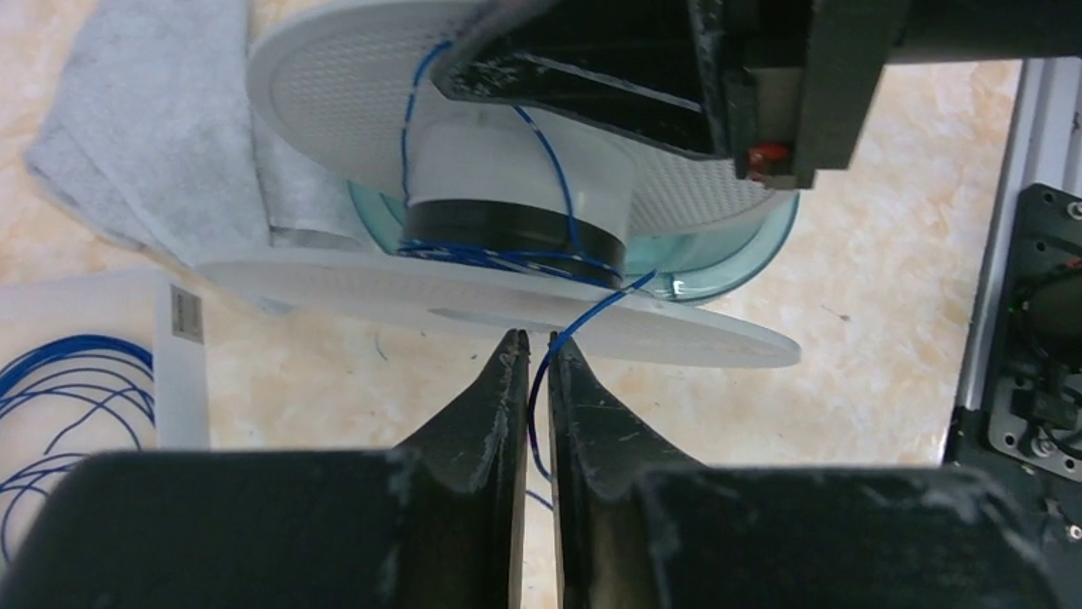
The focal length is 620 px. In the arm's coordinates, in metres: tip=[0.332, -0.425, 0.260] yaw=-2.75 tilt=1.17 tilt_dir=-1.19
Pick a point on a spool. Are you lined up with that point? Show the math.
Spool: pixel (352, 82)
Where the gripper would land if lowered vertically: (528, 413)
Offset right in the image ≈ -0.055 m
Offset up in the image ≈ 0.080 m
Image right, in the arm's axes = (cos(yaw), sin(yaw)) = (cos(-2.75), sin(-2.75)) = (-0.924, -0.382)
Image up, in the arm's axes = (-sin(yaw), cos(yaw)) = (0.382, -0.924)
Move = offset right × image right + offset up × image up = -0.055 × (-0.924, -0.382) + 0.080 × (0.382, -0.924) = (0.081, -0.053) m
Goal = tip + move = (0.332, -0.425) + (0.081, -0.053) = (0.413, -0.478) m
Length of the move = √(0.081² + (-0.053)²) = 0.097 m
Lined up (within 0.02 m)? 0.097 ≥ 0.02, so no
